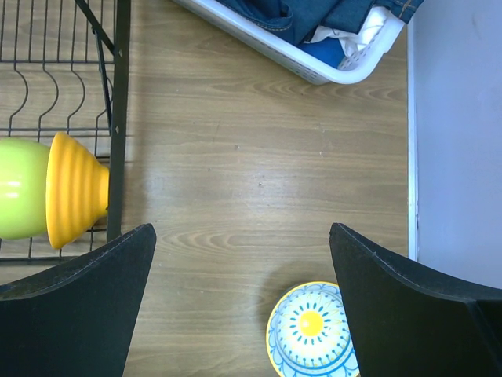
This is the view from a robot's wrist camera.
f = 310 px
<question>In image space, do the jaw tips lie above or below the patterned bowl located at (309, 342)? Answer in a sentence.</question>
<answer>The jaw tips appear above the patterned bowl located at (309, 342) in the frame.</answer>
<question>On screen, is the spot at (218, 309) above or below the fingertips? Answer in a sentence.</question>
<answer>The spot at (218, 309) appears below the fingertips in the 2D image.</answer>
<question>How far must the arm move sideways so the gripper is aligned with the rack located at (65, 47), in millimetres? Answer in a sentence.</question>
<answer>I need to move sideways to line up with the rack located at (65, 47), and the move is 249 millimetres to the left.</answer>
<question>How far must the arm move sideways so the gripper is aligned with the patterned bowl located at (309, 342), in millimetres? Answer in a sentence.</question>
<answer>I need to move sideways to line up with the patterned bowl located at (309, 342), and the move is 78 millimetres to the right.</answer>
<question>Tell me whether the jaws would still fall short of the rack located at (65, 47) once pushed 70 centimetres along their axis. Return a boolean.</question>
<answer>false</answer>
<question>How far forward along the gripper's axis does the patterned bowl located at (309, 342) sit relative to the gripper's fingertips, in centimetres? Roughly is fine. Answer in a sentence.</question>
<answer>Along the gripper's pointing direction, the patterned bowl located at (309, 342) lies ahead of the fingertips by 2 centimetres.</answer>
